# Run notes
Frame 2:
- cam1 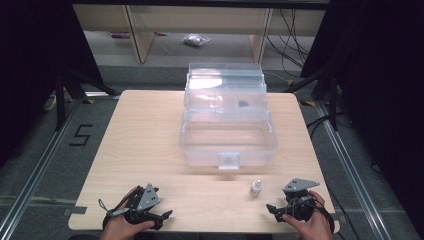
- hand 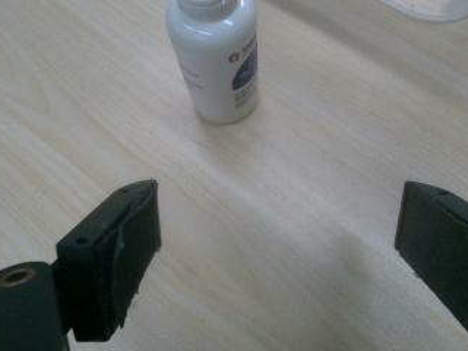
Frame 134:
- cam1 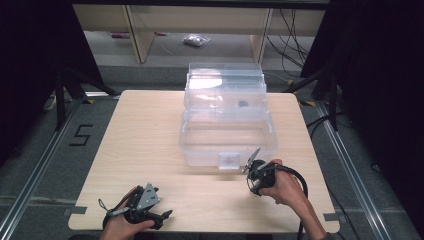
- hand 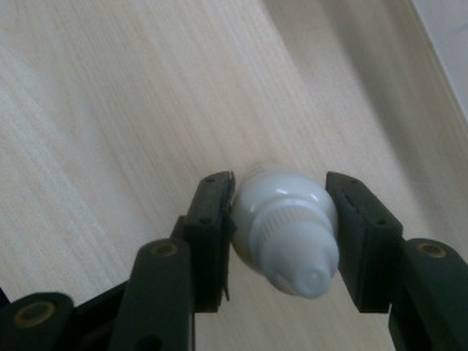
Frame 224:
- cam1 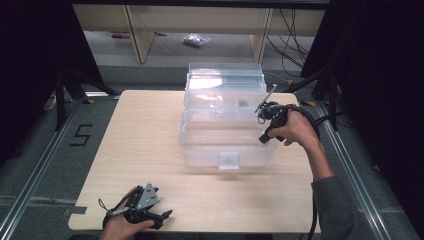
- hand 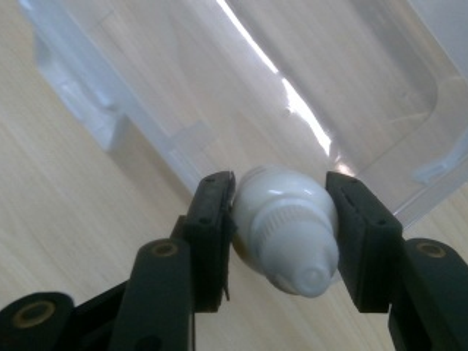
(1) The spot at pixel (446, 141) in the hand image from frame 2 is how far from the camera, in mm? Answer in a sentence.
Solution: It's roughly 134 millimetres from the lens.
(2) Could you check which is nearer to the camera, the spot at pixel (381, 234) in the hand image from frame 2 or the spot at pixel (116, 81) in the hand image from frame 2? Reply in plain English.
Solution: The spot at pixel (381, 234) in the hand image from frame 2.
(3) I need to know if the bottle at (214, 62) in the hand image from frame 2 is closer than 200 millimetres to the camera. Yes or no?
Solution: yes
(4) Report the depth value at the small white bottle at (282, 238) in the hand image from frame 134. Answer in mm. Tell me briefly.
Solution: Approximately 71 millimetres.
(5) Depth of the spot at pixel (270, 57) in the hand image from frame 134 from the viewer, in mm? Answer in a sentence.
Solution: The depth is 133 millimetres.
